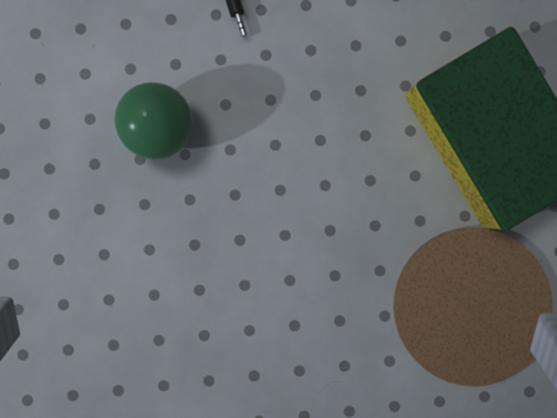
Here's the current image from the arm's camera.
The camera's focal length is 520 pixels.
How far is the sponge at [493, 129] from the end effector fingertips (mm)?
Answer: 220 mm
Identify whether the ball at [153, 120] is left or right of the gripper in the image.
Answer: Left
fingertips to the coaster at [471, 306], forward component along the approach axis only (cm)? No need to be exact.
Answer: 17 cm
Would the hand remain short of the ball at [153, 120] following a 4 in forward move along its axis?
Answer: Yes
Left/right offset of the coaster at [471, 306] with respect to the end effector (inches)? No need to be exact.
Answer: 4 in to the right
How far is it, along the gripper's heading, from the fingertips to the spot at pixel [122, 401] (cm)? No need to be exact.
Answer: 15 cm
